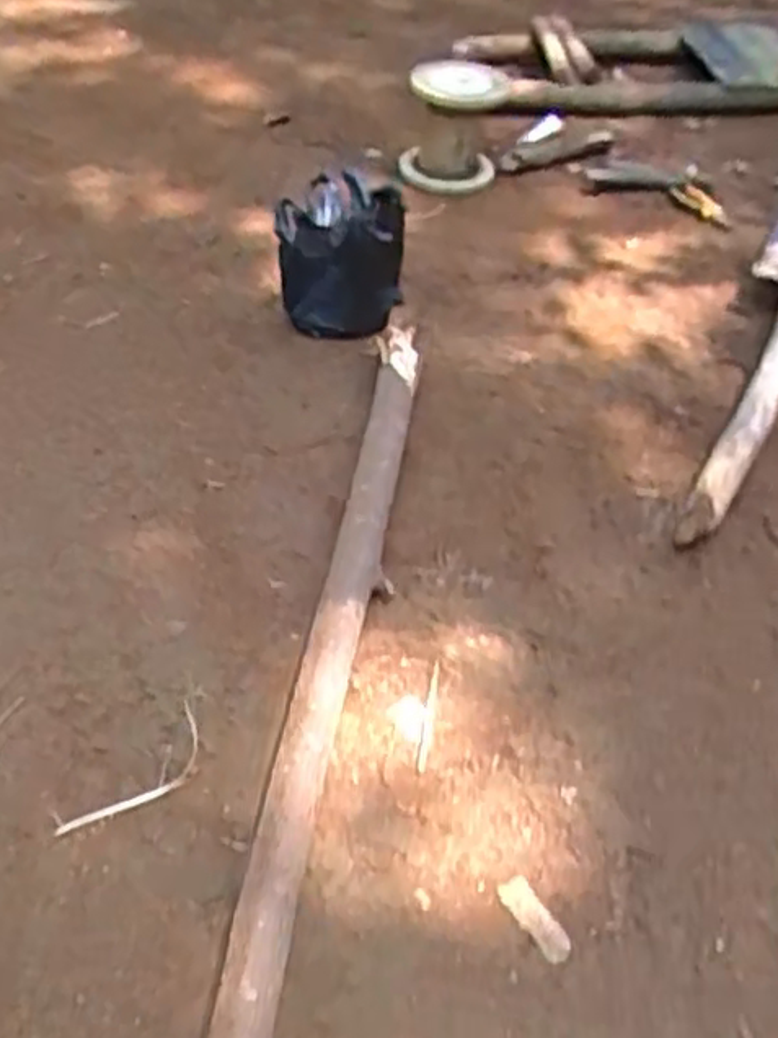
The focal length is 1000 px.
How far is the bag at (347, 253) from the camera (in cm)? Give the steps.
Opposite edges: (339, 168), (339, 339)
Physical size ≈ 28.1 cm
Size in pixels = 339 - 168 = 171 px
Depth = focal length * physical size / size in pixels = 1000 * 28.1 / 171 = 164.3 cm
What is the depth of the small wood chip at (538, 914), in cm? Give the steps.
Opposite edges: (505, 880), (566, 961)
Physical size ≈ 9.7 cm
Size in pixels = sqrt((566 - 505)^2 + (961 - 880)^2) = 101 px
Depth = focal length * physical size / size in pixels = 1000 * 9.7 / 101 = 96.0 cm
